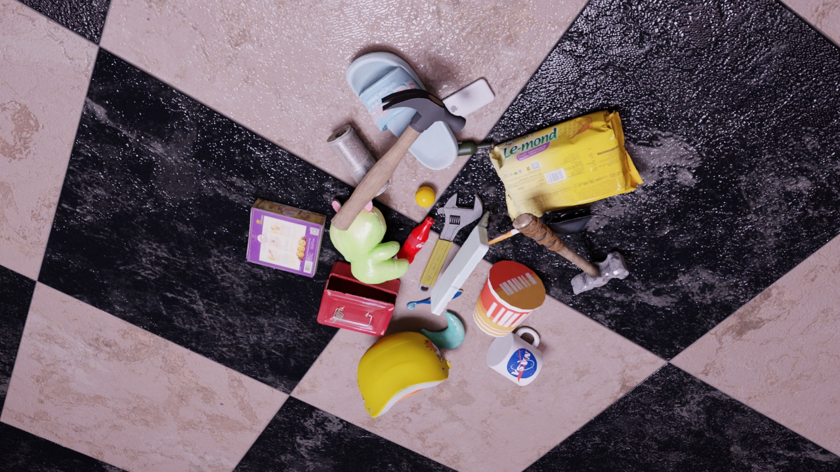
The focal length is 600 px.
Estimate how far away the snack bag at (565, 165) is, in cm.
107.9
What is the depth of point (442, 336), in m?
1.356
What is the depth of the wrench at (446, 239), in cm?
123.5
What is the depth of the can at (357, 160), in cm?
112.1
